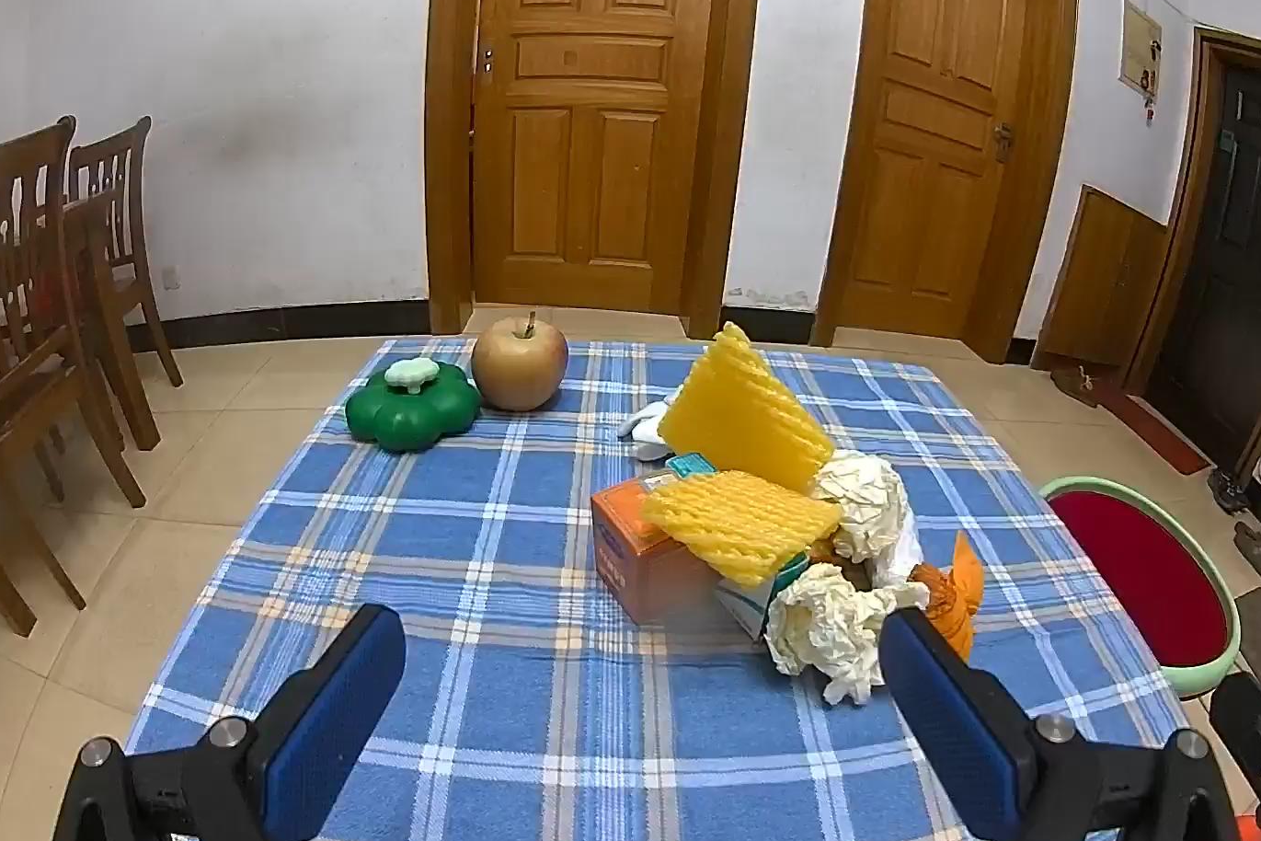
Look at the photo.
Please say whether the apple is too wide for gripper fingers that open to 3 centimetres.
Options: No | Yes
Yes
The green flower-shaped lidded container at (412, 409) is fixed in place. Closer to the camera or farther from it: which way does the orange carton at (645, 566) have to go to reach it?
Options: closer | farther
farther
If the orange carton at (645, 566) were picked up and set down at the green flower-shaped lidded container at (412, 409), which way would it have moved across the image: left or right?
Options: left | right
left
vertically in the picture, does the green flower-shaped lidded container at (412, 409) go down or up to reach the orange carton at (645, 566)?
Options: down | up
down
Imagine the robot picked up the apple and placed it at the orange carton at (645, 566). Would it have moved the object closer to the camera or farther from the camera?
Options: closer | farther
closer
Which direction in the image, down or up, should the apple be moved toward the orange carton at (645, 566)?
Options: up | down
down
